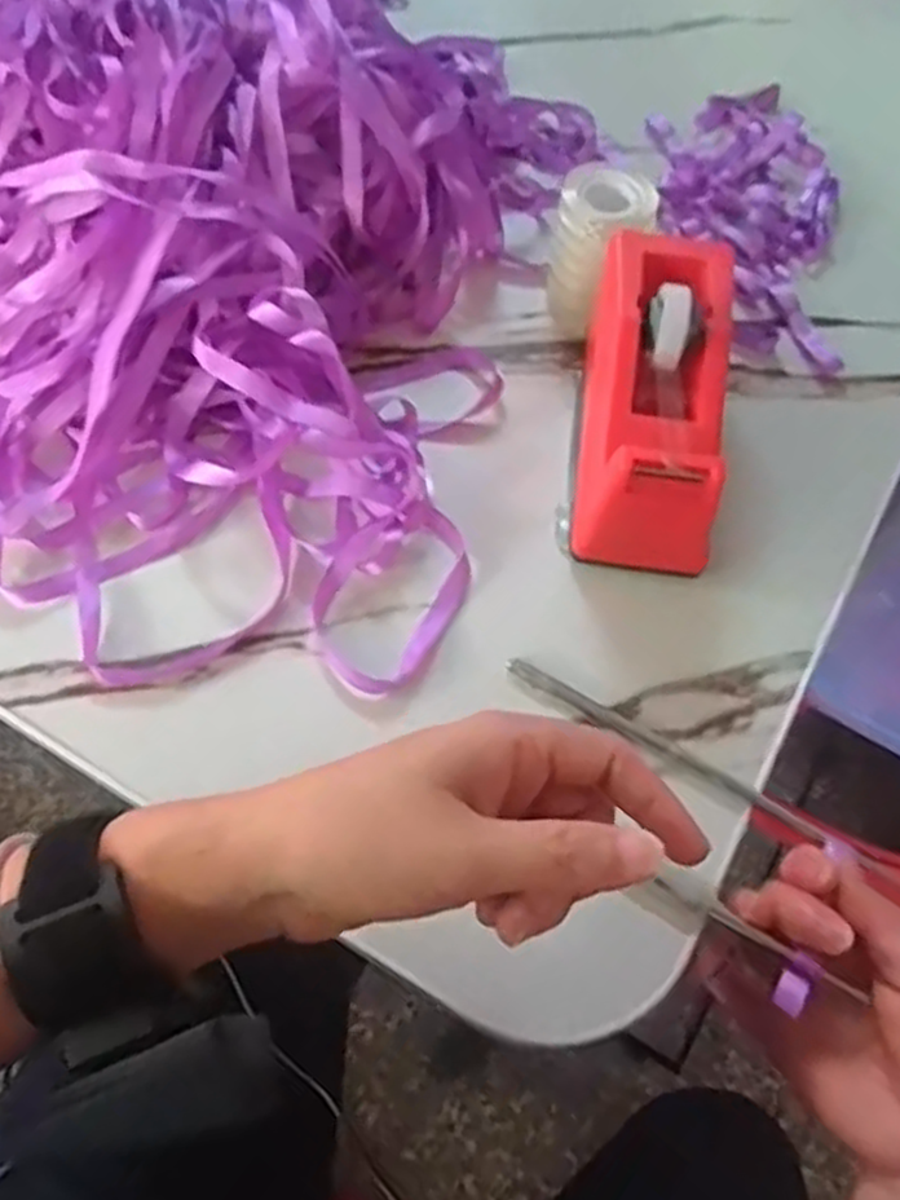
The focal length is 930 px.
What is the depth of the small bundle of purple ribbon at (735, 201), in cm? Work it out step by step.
Edges: (769, 86), (815, 376)
Actual size ≈ 17.0 cm
Size in pixels = √((815 - 769)² + (376 - 86)²) = 294 px
Depth = focal length · actual size / size in pixels = 930 · 17.0 / 294 = 53.8 cm
